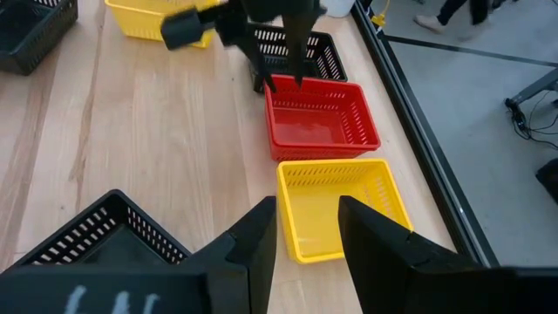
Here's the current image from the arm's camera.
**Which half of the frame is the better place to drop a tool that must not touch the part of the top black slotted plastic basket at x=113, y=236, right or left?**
right

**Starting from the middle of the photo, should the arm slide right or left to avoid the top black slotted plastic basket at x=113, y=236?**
right

